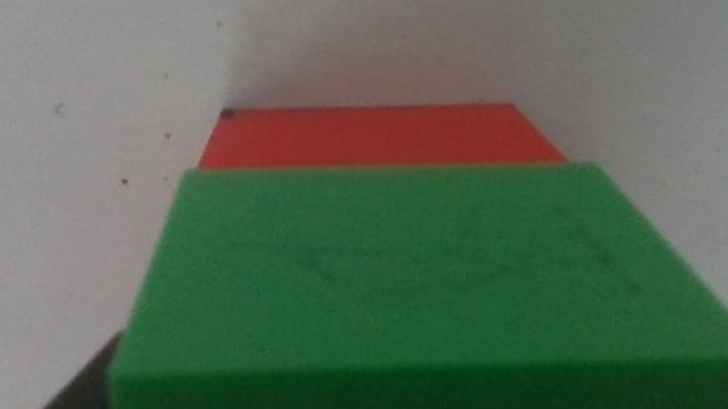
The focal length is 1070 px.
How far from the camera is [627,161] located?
18.4 cm

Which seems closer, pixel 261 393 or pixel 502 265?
pixel 261 393

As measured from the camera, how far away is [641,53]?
18.0 centimetres

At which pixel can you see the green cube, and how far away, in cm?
(436, 336), 9.2 cm

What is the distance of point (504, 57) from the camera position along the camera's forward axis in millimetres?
178

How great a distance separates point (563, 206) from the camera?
0.416 ft

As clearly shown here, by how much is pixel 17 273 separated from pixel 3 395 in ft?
0.07

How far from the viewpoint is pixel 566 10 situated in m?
0.18

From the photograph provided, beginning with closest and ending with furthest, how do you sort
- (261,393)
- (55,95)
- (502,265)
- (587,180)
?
(261,393) < (502,265) < (587,180) < (55,95)

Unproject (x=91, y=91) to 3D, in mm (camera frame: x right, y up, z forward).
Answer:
(-45, 19, 175)

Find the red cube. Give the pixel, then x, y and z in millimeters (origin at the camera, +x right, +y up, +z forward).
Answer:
[381,138], at (3, 10, 168)

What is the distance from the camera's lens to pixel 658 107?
183mm

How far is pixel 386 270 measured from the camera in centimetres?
10.5

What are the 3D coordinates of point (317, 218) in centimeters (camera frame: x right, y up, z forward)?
(-0.5, -0.2, 11.9)

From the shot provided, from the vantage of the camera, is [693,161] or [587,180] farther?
[693,161]

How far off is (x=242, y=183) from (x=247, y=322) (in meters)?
0.04

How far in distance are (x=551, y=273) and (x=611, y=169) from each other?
8.3cm

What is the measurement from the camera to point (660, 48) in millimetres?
180
